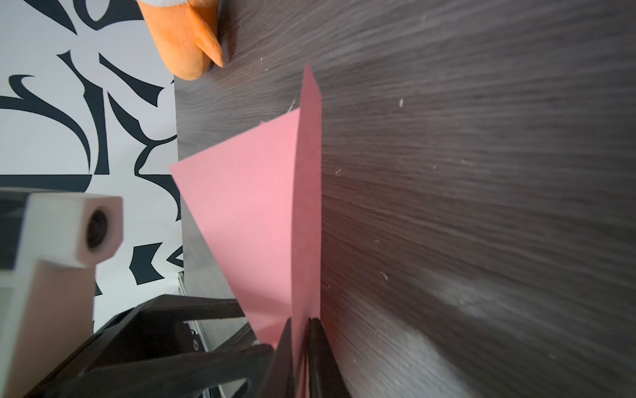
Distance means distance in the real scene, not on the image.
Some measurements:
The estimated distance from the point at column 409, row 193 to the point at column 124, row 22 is 0.634 m.
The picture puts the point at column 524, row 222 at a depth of 0.064 m.
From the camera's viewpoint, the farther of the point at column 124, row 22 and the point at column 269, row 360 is the point at column 124, row 22.
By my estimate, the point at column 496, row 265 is 0.069 m from the camera.
